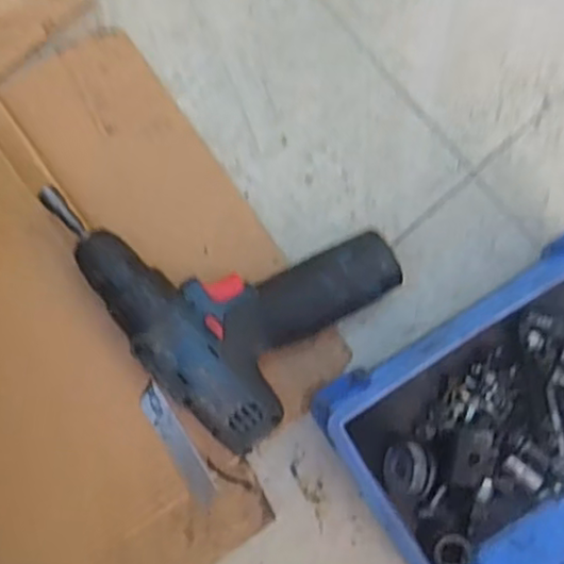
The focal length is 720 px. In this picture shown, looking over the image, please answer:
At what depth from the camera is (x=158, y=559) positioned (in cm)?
50.1

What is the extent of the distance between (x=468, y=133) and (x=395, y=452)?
0.24m

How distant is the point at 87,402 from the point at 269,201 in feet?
0.66

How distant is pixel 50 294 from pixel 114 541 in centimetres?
18.4

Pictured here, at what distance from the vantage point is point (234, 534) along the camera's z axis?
510 mm

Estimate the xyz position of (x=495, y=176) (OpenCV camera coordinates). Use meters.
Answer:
(0.157, -0.078, 0.553)

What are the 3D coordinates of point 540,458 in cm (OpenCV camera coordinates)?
(18.0, 12.5, 52.0)

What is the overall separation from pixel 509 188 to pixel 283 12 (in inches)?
8.42

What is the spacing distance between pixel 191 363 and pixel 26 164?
0.20m

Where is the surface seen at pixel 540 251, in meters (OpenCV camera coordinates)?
(0.185, -0.021, 0.540)

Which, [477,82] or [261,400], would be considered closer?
[261,400]

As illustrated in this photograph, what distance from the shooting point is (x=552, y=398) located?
1.739ft

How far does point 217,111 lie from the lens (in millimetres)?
533

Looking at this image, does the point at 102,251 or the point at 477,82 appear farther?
the point at 477,82

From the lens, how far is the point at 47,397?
51.1 cm

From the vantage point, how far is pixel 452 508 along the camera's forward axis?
1.727 ft

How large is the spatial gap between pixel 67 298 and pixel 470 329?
0.28m

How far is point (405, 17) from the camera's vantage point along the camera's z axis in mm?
551

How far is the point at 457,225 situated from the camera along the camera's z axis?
0.55 metres

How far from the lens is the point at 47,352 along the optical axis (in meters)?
0.51

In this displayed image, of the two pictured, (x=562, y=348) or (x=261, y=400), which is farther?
(x=562, y=348)
